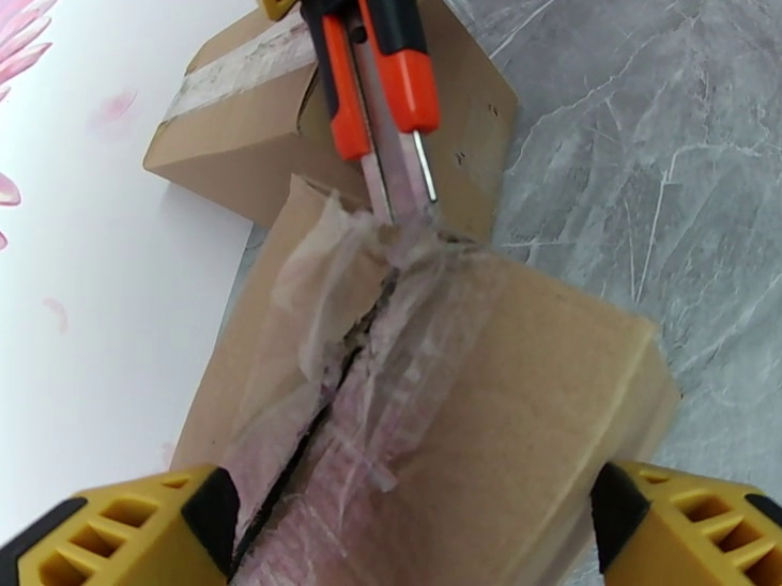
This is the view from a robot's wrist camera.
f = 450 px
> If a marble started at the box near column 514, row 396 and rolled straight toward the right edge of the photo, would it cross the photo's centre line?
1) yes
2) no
2
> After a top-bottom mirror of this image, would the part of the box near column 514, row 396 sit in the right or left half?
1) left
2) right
2
